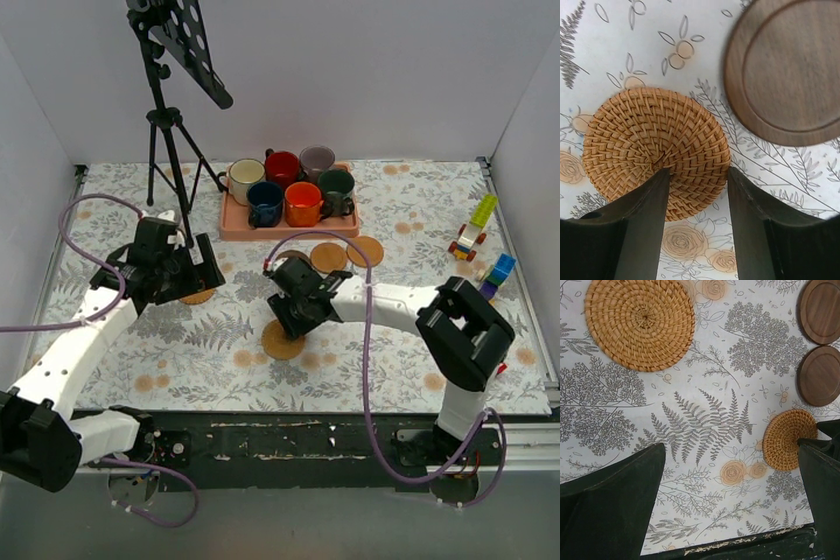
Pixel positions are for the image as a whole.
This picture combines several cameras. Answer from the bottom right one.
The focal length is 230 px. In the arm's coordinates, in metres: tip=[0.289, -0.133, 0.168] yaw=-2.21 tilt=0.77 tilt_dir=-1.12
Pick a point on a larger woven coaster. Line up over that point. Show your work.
Larger woven coaster: pixel (639, 324)
Where the gripper would land: (684, 412)
Gap right in the image ≈ -0.045 m
Gap up in the image ≈ 0.099 m
Image right, in the arm's axes = (cos(yaw), sin(yaw)) = (cos(-2.21), sin(-2.21)) = (-0.597, -0.803)
Image up, in the arm's axes = (-sin(yaw), cos(yaw)) = (0.803, -0.597)
Move = gap right * image right + gap up * image up = -0.045 * (-0.597, -0.803) + 0.099 * (0.803, -0.597) = (0.106, -0.023) m
Goal = tip + move = (0.289, -0.133) + (0.106, -0.023) = (0.395, -0.156) m
Length of the move = sqrt(0.106^2 + (-0.023)^2) = 0.108 m
Lined up to begin with (within 0.02 m)? 0.108 >= 0.02, so no
